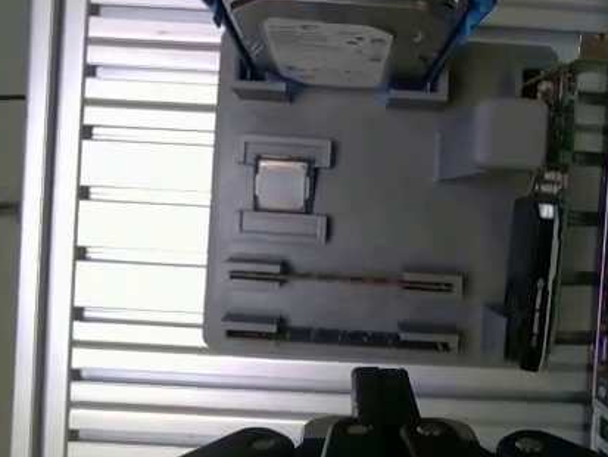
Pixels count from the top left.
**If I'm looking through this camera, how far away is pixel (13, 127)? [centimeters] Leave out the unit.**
119.5

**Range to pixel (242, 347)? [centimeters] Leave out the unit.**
37.3

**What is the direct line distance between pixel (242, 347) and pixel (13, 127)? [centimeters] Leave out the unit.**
102.4

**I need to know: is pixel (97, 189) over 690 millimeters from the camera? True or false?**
False.

